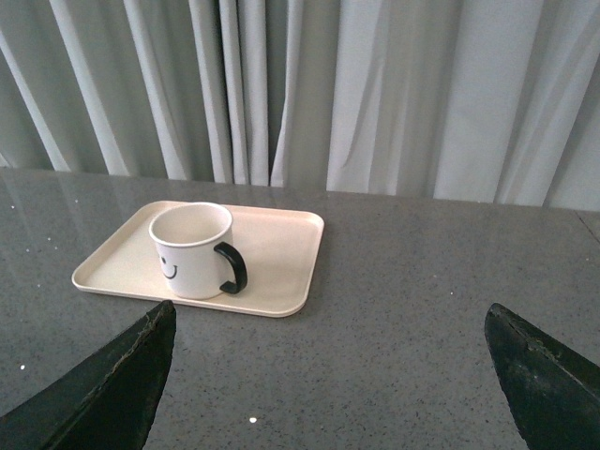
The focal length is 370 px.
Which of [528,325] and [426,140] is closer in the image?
[528,325]

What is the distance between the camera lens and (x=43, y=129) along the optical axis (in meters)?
0.74

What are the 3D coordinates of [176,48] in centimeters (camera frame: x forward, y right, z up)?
(62.6, -20.8, 30.6)

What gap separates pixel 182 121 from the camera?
2.272ft

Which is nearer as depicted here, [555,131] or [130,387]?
[130,387]

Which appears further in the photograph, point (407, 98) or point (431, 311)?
point (407, 98)

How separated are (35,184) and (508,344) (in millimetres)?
875

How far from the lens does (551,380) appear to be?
7.6 centimetres

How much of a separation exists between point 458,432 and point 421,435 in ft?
0.11

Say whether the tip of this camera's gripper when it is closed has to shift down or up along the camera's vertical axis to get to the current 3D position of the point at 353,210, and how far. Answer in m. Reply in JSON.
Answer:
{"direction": "up", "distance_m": 0.054}

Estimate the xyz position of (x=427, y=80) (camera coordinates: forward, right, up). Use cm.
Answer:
(56.7, 19.4, 22.8)

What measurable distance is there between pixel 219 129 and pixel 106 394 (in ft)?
2.09

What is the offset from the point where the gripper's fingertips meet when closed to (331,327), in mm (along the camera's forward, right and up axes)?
(310, 27, -86)

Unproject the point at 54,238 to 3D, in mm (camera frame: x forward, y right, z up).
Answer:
(568, -377, -14)

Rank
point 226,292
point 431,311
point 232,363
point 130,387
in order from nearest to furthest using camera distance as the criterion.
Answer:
point 130,387, point 232,363, point 431,311, point 226,292

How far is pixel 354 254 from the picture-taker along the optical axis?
1.713 ft

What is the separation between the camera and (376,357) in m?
0.37

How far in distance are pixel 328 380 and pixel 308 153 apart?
427 mm

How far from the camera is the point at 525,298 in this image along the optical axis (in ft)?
1.45

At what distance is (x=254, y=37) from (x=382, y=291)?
1.374 ft

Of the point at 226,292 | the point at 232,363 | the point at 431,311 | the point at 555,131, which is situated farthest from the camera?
the point at 555,131

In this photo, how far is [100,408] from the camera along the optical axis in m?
0.07

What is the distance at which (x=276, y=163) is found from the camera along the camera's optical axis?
2.229 ft

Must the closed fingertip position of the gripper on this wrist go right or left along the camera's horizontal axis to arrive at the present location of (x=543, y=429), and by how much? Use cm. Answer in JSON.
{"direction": "right", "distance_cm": 4.4}

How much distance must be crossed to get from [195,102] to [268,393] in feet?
1.73

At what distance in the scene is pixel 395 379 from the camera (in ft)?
1.16

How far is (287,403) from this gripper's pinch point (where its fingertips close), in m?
0.27
